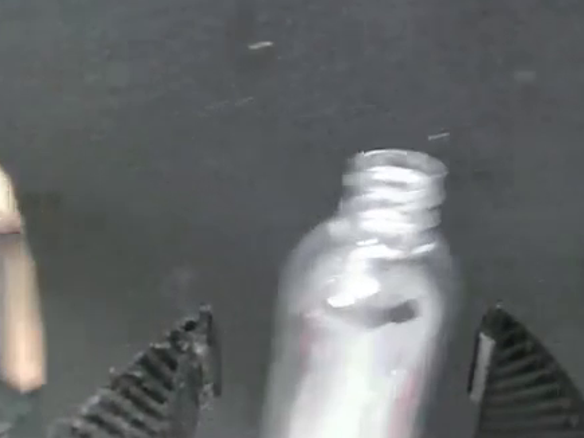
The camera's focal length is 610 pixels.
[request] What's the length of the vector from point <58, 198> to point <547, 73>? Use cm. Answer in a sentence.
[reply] The 3D distance between point <58, 198> and point <547, 73> comes to 12.9cm.
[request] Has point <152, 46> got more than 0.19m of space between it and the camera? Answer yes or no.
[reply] no
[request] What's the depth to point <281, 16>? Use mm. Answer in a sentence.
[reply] The depth of point <281, 16> is 142mm.
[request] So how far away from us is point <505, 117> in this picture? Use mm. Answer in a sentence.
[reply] The camera is separated from point <505, 117> by 144mm.
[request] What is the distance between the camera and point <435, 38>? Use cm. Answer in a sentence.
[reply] Point <435, 38> sits 14.0cm from the camera.
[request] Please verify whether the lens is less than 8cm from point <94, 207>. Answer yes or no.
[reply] no
